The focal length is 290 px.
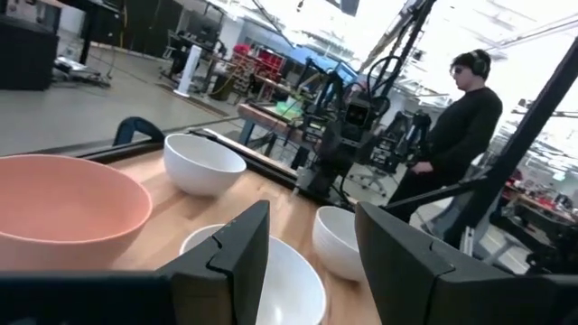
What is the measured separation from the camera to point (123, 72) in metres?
4.851

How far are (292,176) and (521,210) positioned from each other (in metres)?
0.686

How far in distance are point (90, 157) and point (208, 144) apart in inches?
7.89

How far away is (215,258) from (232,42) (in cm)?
572.2

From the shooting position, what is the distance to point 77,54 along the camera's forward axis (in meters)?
3.795

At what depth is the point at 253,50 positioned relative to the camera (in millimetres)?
5206

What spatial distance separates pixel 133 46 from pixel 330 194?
5405 mm

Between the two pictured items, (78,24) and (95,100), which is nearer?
(95,100)

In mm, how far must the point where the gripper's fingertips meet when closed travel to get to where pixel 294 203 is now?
590

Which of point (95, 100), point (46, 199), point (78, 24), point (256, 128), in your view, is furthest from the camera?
point (78, 24)

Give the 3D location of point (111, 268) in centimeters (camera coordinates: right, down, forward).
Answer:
(-19.2, 11.0, 30.9)

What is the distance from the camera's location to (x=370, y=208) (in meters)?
0.098

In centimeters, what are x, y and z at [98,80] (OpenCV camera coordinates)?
(-260.5, -114.5, 392.7)

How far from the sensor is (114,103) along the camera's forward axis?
3513 mm

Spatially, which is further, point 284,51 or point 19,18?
point 284,51

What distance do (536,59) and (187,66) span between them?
518.5 cm

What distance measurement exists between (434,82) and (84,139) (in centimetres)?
455.9

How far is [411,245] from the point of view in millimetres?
72

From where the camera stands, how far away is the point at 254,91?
5333 mm

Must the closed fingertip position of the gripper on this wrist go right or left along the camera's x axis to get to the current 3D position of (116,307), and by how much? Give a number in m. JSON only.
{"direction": "left", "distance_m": 0.031}

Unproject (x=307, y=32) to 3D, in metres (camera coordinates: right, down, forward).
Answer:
(0.281, -2.266, 4.993)

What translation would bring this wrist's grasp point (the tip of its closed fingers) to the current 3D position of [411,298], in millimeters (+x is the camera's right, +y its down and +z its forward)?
(18, 13, -41)

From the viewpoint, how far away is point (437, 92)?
4.464m

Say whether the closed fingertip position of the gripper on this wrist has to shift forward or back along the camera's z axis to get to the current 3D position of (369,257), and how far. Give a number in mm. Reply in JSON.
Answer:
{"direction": "back", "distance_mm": 18}

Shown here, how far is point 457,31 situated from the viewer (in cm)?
417.3

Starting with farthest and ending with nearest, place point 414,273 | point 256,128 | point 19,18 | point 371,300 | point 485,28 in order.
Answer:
point 485,28 → point 19,18 → point 256,128 → point 371,300 → point 414,273

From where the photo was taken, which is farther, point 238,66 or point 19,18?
point 238,66
